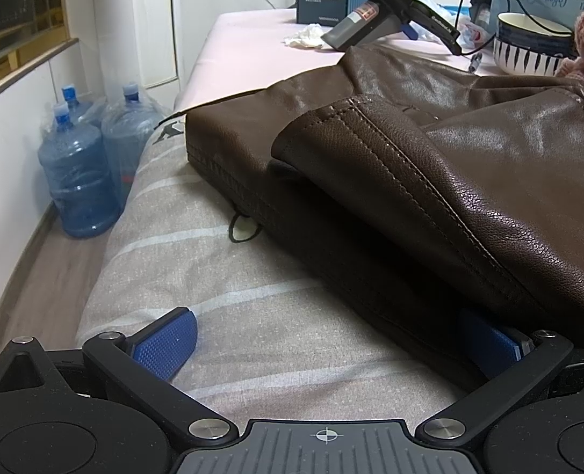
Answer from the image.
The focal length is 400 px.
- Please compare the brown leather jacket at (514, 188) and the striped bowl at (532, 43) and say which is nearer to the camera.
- Looks like the brown leather jacket.
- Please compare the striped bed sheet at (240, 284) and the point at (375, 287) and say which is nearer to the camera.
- Looks like the point at (375, 287).
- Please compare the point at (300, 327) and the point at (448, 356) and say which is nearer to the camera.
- Looks like the point at (448, 356).
